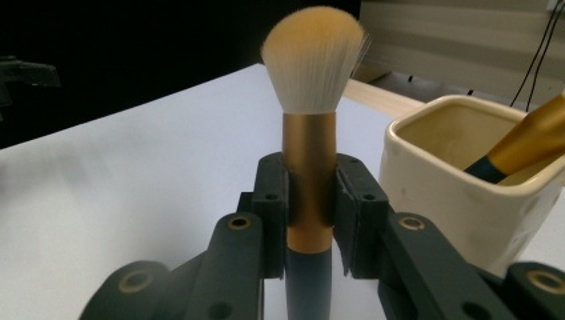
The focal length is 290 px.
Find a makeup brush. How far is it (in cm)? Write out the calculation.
Position in the image: (532, 143)
Opposite edges: (513, 128), (535, 161)
Size in the image = sqrt((535 - 513)**2 + (161 - 128)**2) = 40 px
True size ~ 2.0 cm
Distance = focal length * true size / size in the image = 290 * 2.0 / 40 = 14.5 cm
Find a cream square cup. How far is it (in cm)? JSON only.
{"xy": [489, 216], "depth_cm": 13.8}
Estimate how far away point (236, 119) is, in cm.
44.1
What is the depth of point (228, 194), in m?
0.308
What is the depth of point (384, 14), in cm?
148.9
